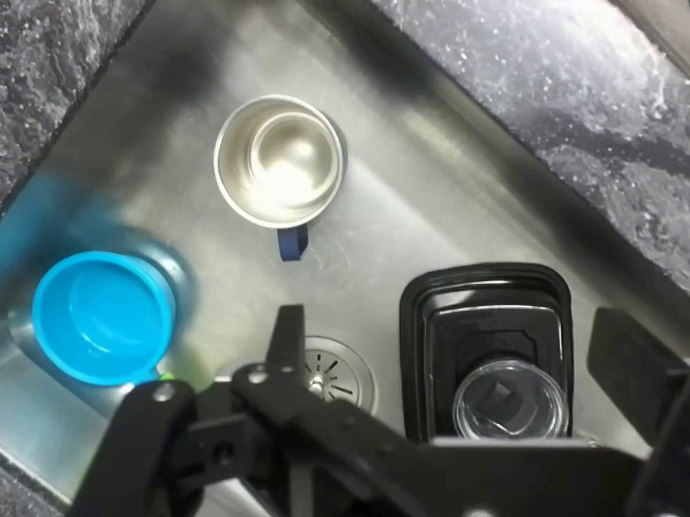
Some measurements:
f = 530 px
- Say whether the spot at (26, 399) is located less than 200 millimetres from the camera that shot this. True or false?
- false
- Between the sink at (383, 229) and the spot at (640, 382), what's closest to the camera?
- the spot at (640, 382)
- Report the depth value at the blue mug at (279, 161).
- Close to 456 millimetres.
- what is distance of the black container at (461, 333) to the camera
- That's 436 millimetres.
- Work out how far the spot at (574, 490) is from the camera's viewpoint.
- About 84 millimetres from the camera.
